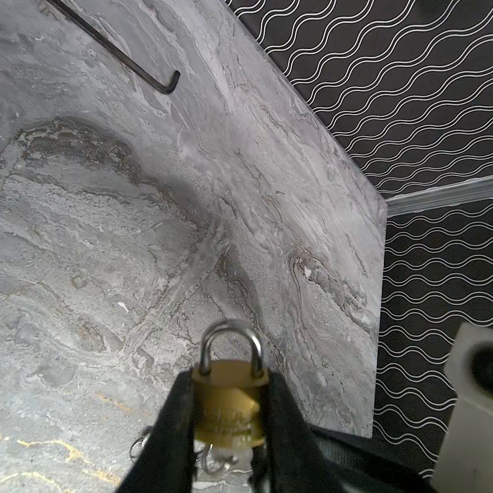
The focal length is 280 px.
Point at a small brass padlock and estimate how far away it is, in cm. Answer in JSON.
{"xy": [229, 382], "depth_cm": 8.4}
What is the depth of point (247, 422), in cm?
7.0
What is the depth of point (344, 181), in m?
0.641
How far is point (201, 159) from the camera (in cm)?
38.6
